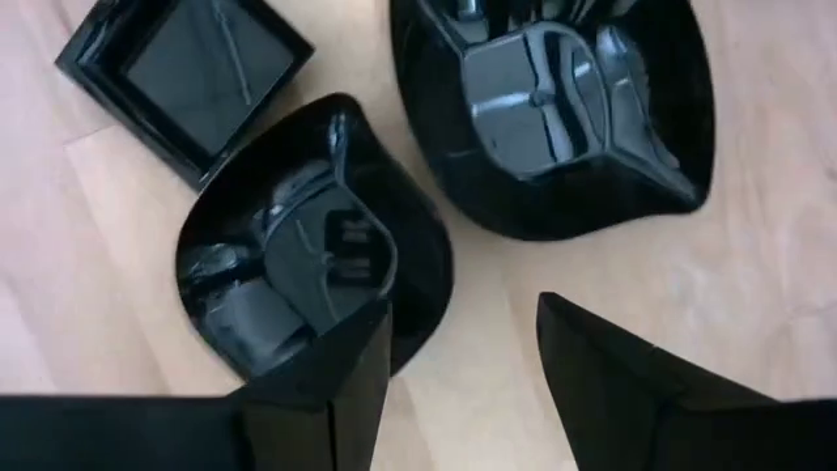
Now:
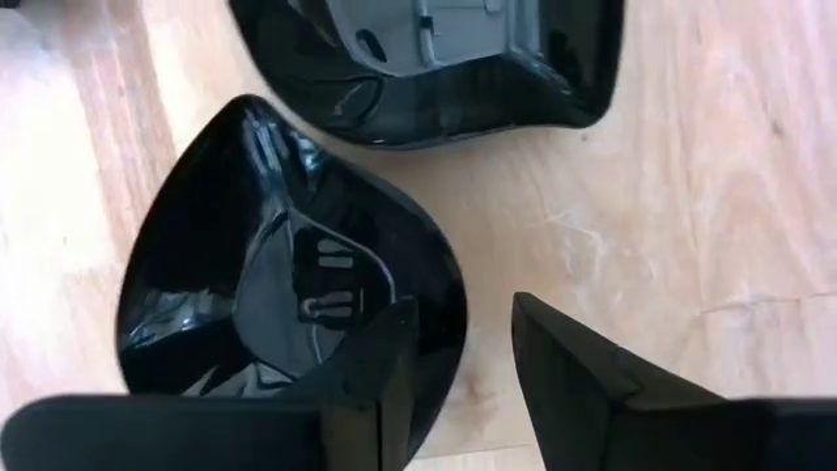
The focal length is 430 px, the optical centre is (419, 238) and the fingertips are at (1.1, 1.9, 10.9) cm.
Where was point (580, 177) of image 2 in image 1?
[680, 230]
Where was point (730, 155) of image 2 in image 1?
[795, 197]
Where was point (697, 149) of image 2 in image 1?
[770, 196]
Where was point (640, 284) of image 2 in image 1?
[736, 303]
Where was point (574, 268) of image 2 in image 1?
[682, 297]
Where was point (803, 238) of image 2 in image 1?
out of view
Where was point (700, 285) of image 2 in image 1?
[783, 299]
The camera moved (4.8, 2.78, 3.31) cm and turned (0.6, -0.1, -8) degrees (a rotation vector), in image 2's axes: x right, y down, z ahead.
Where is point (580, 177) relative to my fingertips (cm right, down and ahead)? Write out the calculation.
In image 1: (680, 230)
Lens distortion: small
With the camera's turn undone = (680, 230) rotated by (-0.6, 0.1, 8) degrees = (679, 271)
Shift in x = 679 - 580 = 99 px
Pixels from centre = 679 - 419 = 260 px
Depth = (focal length * move right - pixels from centre * move ahead) / shift = (430 * 4.8 - 260 * 3.31) / 99 = (2064 - 860.6) / 99 = 1203.4 / 99 = 12.2 cm
Right of the camera = (x - centre x) * depth / focal length = (580 - 419) * 12.2 / 430 = 4.6 cm
Down from the camera = (y - centre y) * depth / focal length = (177 - 238) * 12.2 / 430 = -1.7 cm
Offset = (right, down, depth) - fingertips = (4.6, -1.7, 12.2) - (1.1, 1.9, 10.9) = (3.5, -3.6, 1.3) cm
Is that point where the fingertips would close? no
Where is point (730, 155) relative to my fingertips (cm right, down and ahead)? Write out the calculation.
In image 1: (795, 197)
Lens distortion: small
With the camera's turn undone = (795, 197) rotated by (-0.6, 0.1, 8) degrees = (798, 254)
Shift in y = 254 - 155 = 99 px
Pixels from centre = 254 - 238 = 16 px
Depth = (focal length * move down - pixels from centre * move ahead) / shift = (430 * 2.78 - 16 * 3.31) / 99 = (1195.4 - 52.96) / 99 = 1142.44 / 99 = 11.5 cm
Right of the camera = (x - centre x) * depth / focal length = (730 - 419) * 11.5 / 430 = 8.3 cm
Down from the camera = (y - centre y) * depth / focal length = (155 - 238) * 11.5 / 430 = -2.2 cm
Offset = (right, down, depth) - fingertips = (8.3, -2.2, 11.5) - (1.1, 1.9, 10.9) = (7.2, -4.1, 0.6) cm
Is that point where the fingertips would close? no
